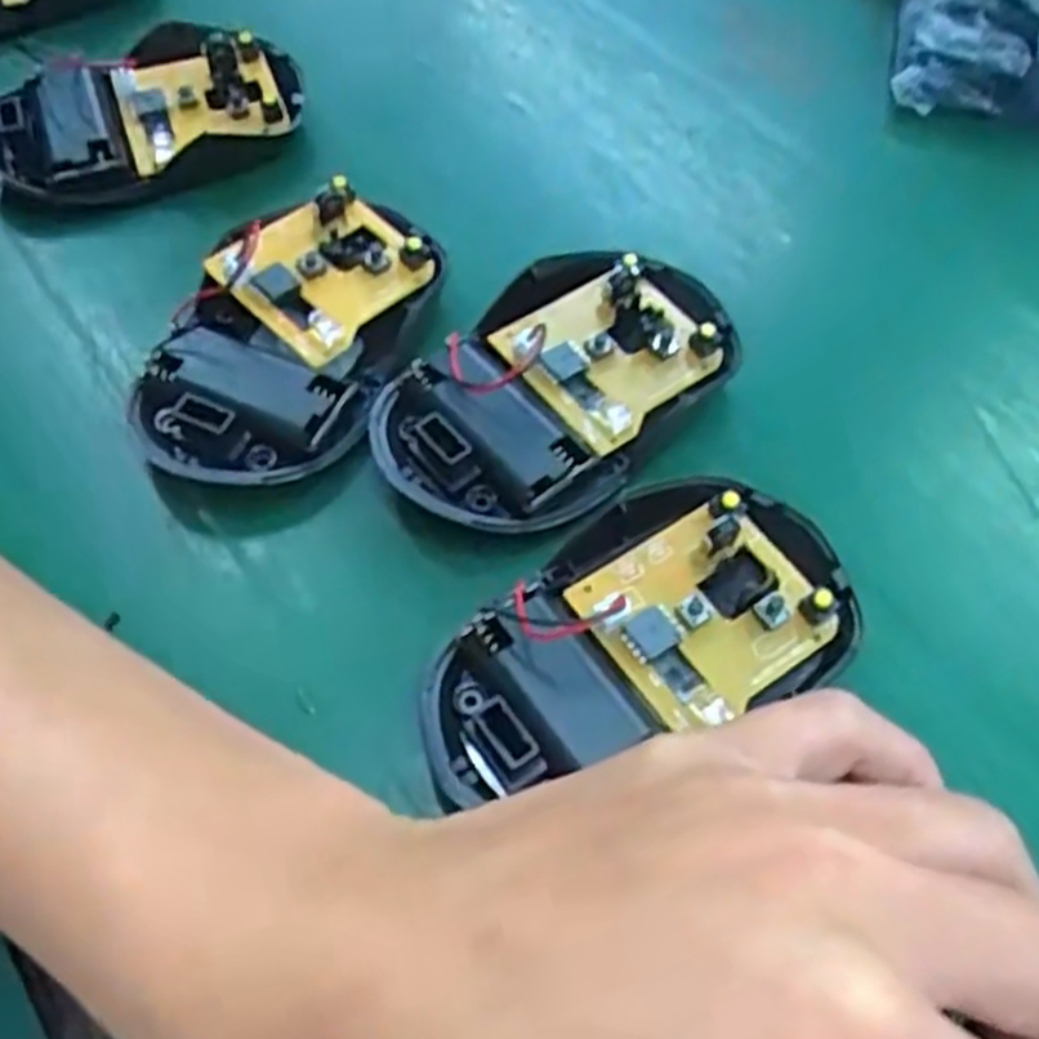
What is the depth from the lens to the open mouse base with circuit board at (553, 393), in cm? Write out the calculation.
Edge pixels: (420, 508), (693, 277)
True span across the line of sight ≈ 9.0 cm
Span in pixels = √((693 − 420)² + (508 − 277)²) = 358 px
Focal length ≈ 990 px
Distance from the camera = focal length × true span ÷ span in pixels = 990 × 9.0 ÷ 358 = 24.9 cm
